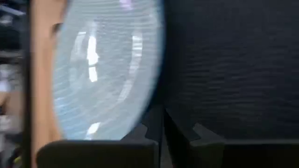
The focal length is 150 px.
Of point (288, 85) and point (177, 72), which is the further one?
point (177, 72)

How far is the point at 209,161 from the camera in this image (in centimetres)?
4.3

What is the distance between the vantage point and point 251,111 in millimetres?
83

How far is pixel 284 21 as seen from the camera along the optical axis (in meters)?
0.077

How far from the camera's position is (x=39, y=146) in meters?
0.299

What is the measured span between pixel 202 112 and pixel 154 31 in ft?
0.236

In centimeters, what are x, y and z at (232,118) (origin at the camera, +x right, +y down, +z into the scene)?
(4.8, 1.9, 8.8)

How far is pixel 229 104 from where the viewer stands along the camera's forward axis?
9.0 cm

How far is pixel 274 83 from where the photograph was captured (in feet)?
0.256

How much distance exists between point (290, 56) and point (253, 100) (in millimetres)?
28

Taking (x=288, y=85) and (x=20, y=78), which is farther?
(x=20, y=78)

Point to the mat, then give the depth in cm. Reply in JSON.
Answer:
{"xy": [224, 70], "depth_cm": 9.3}

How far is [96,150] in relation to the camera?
34mm

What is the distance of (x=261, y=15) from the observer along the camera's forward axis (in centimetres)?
8.4

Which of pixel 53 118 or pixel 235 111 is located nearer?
pixel 235 111

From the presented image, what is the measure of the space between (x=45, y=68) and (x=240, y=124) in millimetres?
353

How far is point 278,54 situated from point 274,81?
1.4 cm

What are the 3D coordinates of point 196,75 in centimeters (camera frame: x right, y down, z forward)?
(3.2, -0.7, 10.4)
